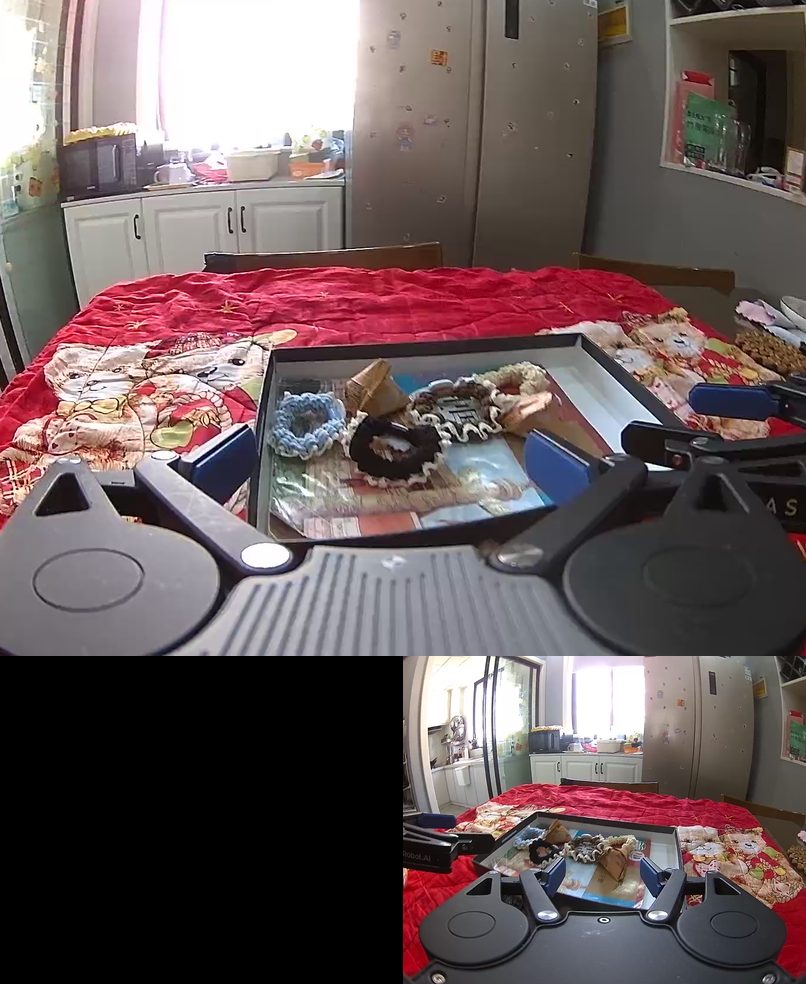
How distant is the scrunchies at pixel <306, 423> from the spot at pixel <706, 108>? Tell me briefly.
1.403 metres or so.
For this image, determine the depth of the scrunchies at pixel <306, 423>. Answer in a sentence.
I'd say 0.326 metres.
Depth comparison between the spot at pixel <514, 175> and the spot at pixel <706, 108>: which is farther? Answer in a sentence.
The more distant is the spot at pixel <514, 175>.
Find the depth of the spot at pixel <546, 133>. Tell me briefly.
About 1.423 metres.
